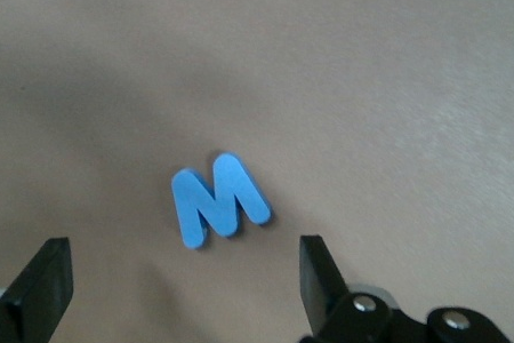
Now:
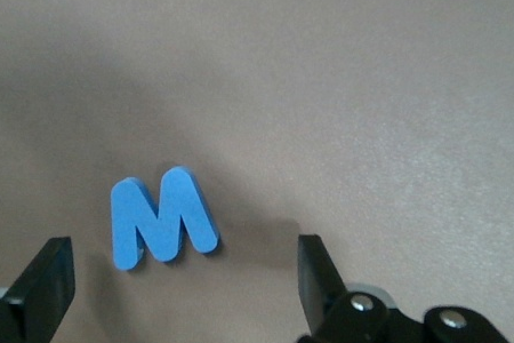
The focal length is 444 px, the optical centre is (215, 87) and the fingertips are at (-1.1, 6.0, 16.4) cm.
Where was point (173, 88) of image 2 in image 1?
[209, 86]
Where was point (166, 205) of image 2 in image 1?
[221, 187]
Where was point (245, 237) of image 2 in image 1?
[293, 207]
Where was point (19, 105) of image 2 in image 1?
[80, 119]
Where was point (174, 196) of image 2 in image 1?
[226, 178]
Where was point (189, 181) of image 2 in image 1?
[237, 164]
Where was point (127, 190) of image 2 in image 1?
[185, 179]
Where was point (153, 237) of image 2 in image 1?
[214, 216]
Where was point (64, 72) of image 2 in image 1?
[114, 86]
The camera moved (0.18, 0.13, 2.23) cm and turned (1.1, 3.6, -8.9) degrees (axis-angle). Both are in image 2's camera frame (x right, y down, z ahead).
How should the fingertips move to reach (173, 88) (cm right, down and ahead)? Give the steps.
Match in image 1: (209, 86)
Lens distortion: small
Without the rotation = (209, 86) rotated by (-1.1, -3.6, 8.9) degrees = (181, 91)
Parallax in x = 181 - 173 = 8 px, too small to triangulate
Depth ≈ 17.2 cm
Right of the camera = (x - centre x) · depth / focal length = (173 - 215) · 17.2 / 444 = -1.6 cm
Down from the camera = (y - centre y) · depth / focal length = (88 - 87) · 17.2 / 444 = 0.0 cm
Offset = (right, down, depth) - fingertips = (-1.6, 0.0, 17.2) - (-1.1, 6.0, 16.4) = (-0.5, -6.0, 0.8) cm
Between the fingers? no
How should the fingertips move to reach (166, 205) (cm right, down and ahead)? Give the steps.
Match in image 1: (221, 187)
Lens distortion: small
Without the rotation = (221, 187) rotated by (-1.1, -3.6, 8.9) degrees = (177, 194)
Parallax in x = 177 - 166 = 11 px
Pixels from centre = 177 - 215 = -38 px
Depth = (focal length · move right - pixels from centre · move ahead) / parallax = (444 · 0.18 - (-38) · 2.23) / 11 = (79.92 - (-84.74)) / 11 = 164.66 / 11 = 15.0 cm
Right of the camera = (x - centre x) · depth / focal length = (166 - 215) · 15.0 / 444 = -1.7 cm
Down from the camera = (y - centre y) · depth / focal length = (205 - 87) · 15.0 / 444 = 4.0 cm
Offset = (right, down, depth) - fingertips = (-1.7, 4.0, 15.0) - (-1.1, 6.0, 16.4) = (-0.6, -2.0, -1.4) cm
Between the fingers? no
